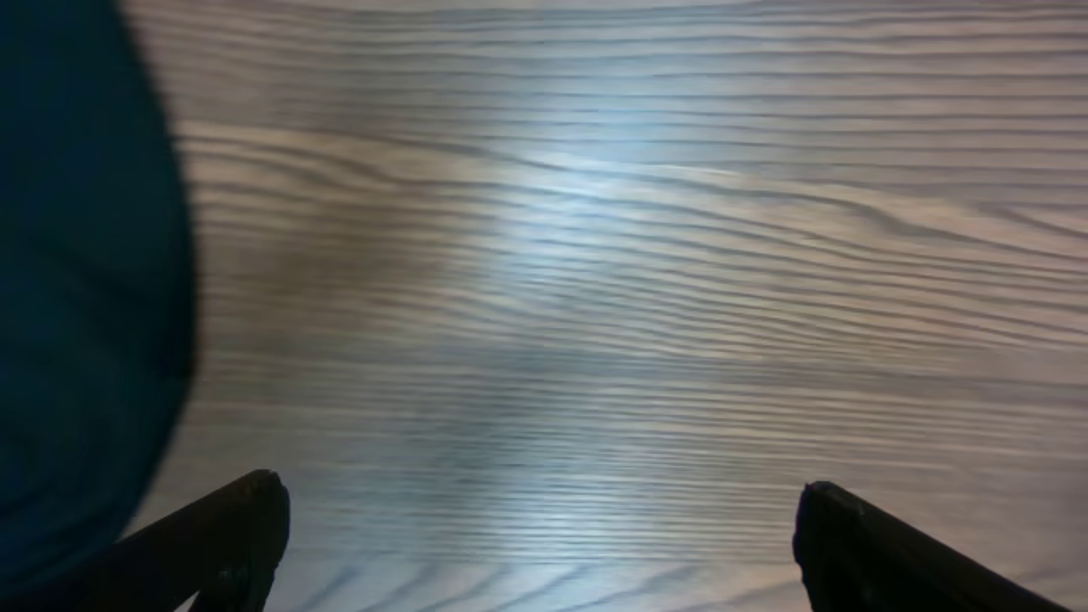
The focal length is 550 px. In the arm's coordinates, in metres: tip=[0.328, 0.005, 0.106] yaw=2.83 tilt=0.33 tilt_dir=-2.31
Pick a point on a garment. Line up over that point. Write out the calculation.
Garment: pixel (96, 245)
Where the gripper would land: (500, 349)
Error right in the image ~ -0.135 m
Error up in the image ~ 0.040 m
Image right, in the arm's axes = (cos(yaw), sin(yaw)) = (cos(2.83), sin(2.83)) = (-0.952, 0.307)
Image up, in the arm's axes = (-sin(yaw), cos(yaw)) = (-0.307, -0.952)
Move = error right * image right + error up * image up = -0.135 * (-0.952, 0.307) + 0.040 * (-0.307, -0.952) = (0.116, -0.080) m
Goal = tip + move = (0.328, 0.005) + (0.116, -0.080) = (0.444, -0.075) m
Distance to move = sqrt(0.116**2 + (-0.080)**2) = 0.141 m
Lined up before the move (within 0.02 m)? 0.141 >= 0.02, so no
